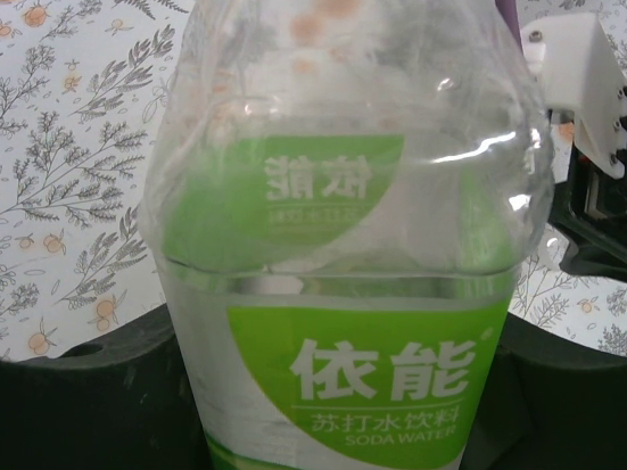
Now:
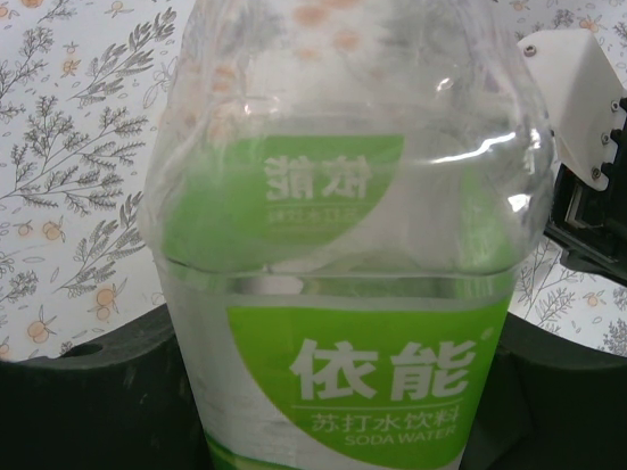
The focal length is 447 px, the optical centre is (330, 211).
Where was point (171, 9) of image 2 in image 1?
[169, 26]
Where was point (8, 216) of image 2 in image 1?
[10, 230]
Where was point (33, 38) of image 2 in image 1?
[35, 56]
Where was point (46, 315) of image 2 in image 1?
[46, 327]
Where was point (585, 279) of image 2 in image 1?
[579, 285]
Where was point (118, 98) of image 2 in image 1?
[118, 113]
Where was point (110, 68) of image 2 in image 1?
[111, 84]
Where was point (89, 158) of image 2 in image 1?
[89, 172]
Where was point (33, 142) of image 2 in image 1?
[35, 157]
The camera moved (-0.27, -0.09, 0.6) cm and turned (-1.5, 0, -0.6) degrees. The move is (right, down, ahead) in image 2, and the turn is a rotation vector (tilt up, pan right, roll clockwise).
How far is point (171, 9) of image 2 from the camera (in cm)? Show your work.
In image 1: (169, 26)
Lens distortion: small
Without the rotation = (169, 26) rotated by (1.5, 0, 0.6) degrees = (169, 10)
Disparity in x = 169 - 171 = -2 px, too small to triangulate
Depth by eye: about 36.5 cm
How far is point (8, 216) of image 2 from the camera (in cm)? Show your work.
In image 1: (10, 230)
Lens distortion: small
Without the rotation = (10, 230) rotated by (1.5, 0, 0.6) degrees = (10, 215)
Disparity in x = 10 - 8 = 2 px, too small to triangulate
Depth by eye: about 31.5 cm
